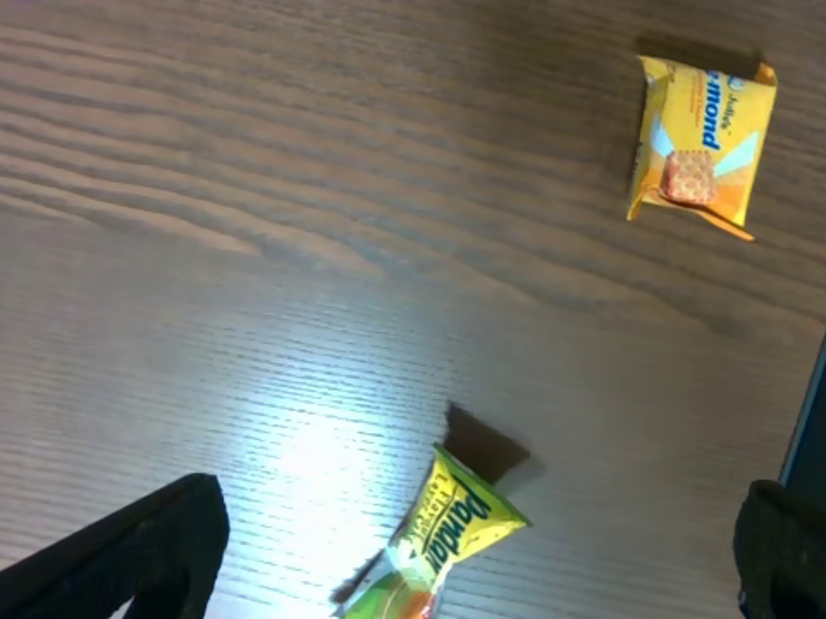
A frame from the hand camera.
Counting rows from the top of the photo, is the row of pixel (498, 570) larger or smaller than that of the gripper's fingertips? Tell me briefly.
The row number is larger for pixel (498, 570).
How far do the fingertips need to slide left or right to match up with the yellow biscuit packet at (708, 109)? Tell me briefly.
From here, 0.097 m right.
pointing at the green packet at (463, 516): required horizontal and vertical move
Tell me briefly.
About 0.005 m left and 0.119 m down.
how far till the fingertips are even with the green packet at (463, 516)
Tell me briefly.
Approx. 0.111 m.
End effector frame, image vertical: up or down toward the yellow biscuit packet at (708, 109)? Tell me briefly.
Needs to go up.
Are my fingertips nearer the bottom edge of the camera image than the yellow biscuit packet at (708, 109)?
Yes.
